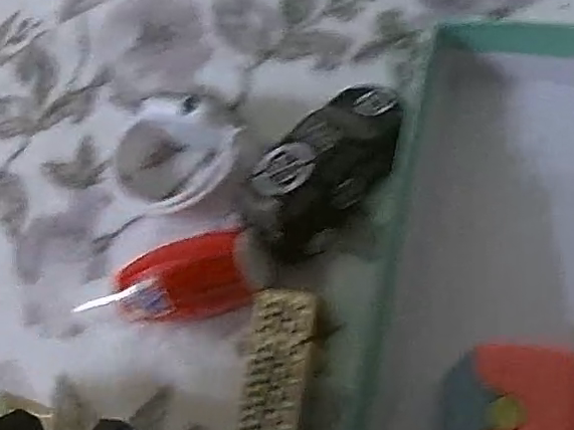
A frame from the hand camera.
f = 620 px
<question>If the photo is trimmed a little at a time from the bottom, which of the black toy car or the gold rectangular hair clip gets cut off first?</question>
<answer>the gold rectangular hair clip</answer>
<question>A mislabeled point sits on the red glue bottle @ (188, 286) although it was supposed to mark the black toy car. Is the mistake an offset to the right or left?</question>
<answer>left</answer>
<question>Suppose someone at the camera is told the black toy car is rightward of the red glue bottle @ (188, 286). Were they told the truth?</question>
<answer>yes</answer>
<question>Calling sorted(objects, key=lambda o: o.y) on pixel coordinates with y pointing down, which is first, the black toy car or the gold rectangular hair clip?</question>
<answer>the black toy car</answer>
